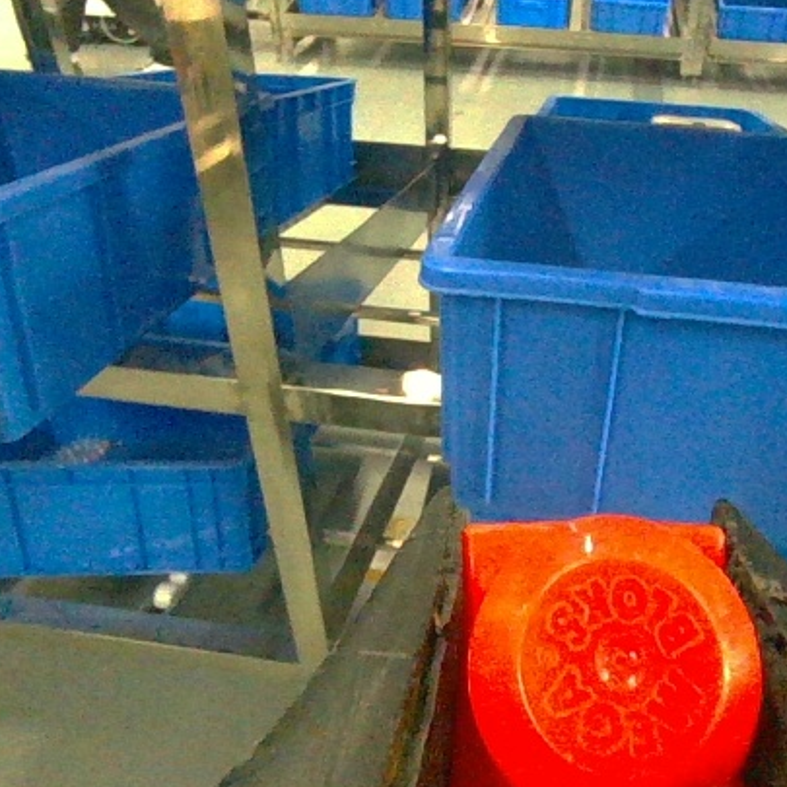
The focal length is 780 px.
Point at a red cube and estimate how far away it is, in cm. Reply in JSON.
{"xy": [605, 650], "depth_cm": 7.3}
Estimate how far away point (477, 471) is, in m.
0.489
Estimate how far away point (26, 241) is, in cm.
51.7
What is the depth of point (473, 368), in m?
0.452
